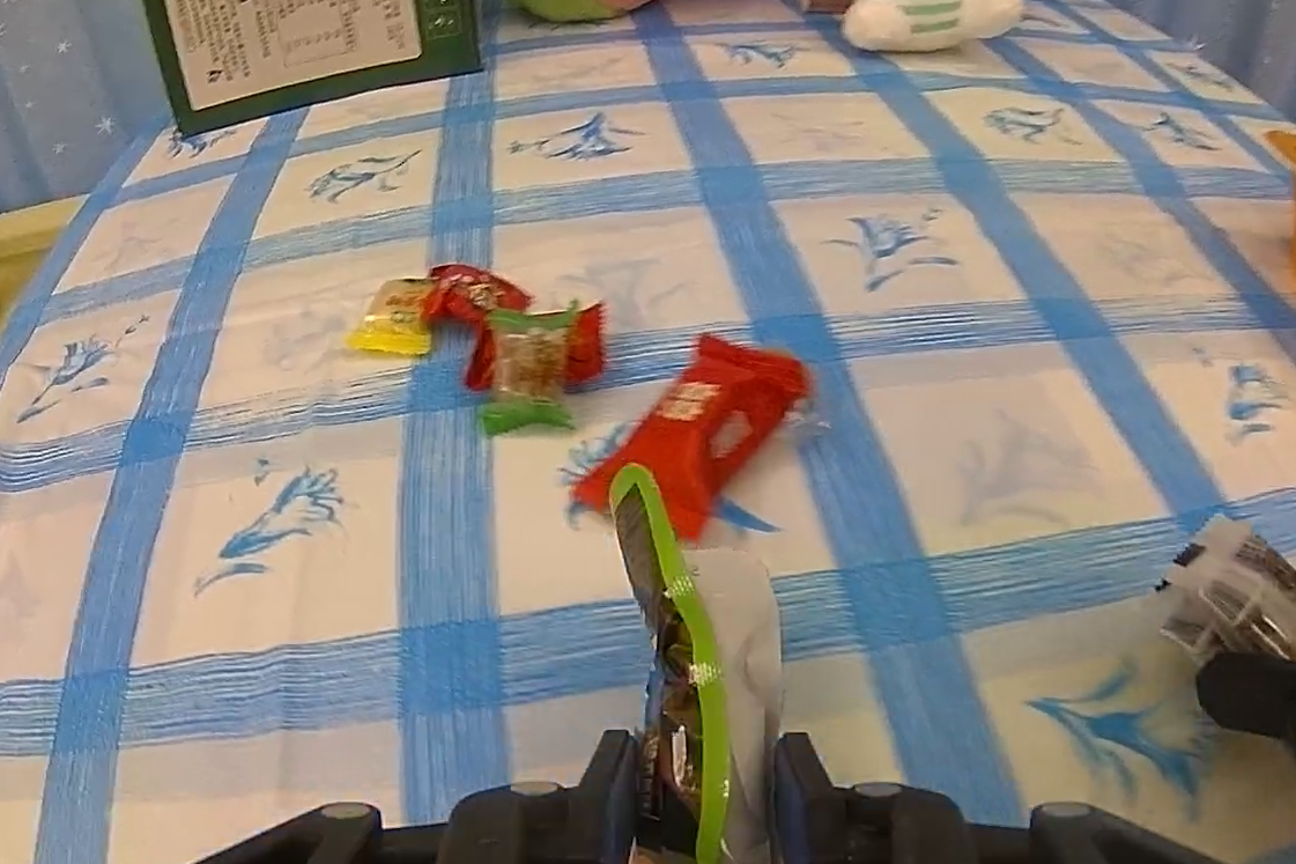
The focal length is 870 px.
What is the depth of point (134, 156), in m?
0.421
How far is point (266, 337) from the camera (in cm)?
30.0
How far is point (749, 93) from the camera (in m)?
0.424
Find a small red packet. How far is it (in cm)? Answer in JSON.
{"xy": [730, 397], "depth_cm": 24.0}
